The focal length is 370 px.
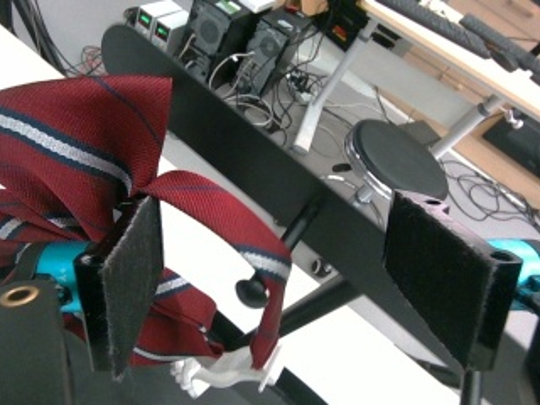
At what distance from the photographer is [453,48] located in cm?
113.1

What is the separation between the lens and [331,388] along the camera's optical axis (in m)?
0.299

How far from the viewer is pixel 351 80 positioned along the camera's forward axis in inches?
89.04

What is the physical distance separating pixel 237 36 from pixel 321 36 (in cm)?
129.4

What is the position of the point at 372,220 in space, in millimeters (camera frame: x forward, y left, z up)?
(106, -28, -5)

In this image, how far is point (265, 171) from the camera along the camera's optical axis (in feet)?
0.391

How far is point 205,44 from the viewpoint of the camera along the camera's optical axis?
1391 mm

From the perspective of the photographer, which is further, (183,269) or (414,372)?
(414,372)

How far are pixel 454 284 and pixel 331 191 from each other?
46mm

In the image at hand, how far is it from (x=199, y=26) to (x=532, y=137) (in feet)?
5.995

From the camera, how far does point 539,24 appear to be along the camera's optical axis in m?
1.803

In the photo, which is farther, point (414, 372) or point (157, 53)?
point (414, 372)

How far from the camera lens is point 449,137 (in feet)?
5.427

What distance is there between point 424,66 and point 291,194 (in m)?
2.086

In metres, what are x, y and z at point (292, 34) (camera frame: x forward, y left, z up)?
(1.516, -0.091, 0.690)

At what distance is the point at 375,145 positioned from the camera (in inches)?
40.30

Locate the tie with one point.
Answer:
(56,159)

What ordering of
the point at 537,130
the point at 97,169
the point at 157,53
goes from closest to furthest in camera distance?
the point at 97,169
the point at 157,53
the point at 537,130
